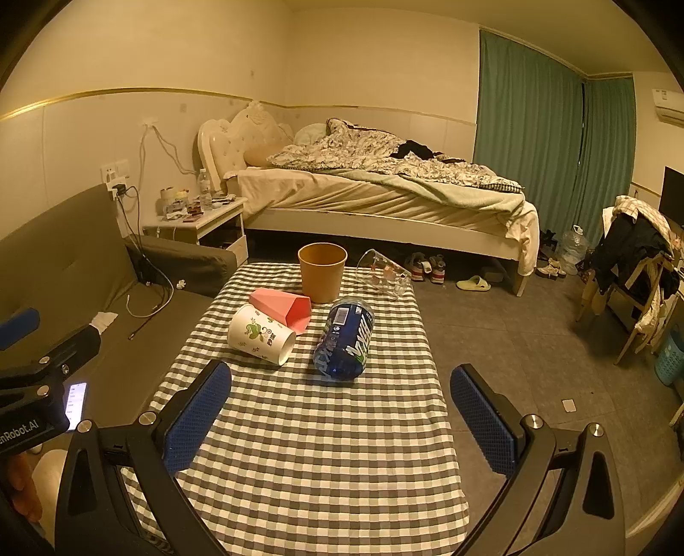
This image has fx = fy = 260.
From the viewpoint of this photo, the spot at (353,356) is 31.3 centimeters away.
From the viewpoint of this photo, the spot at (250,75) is 155.1 centimeters away.
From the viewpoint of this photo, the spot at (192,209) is 111.2 centimeters away.
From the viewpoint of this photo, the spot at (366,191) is 135.8 centimeters away.
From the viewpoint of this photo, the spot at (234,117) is 152.1 centimeters away.
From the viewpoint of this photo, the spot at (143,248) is 82.9 centimeters away.
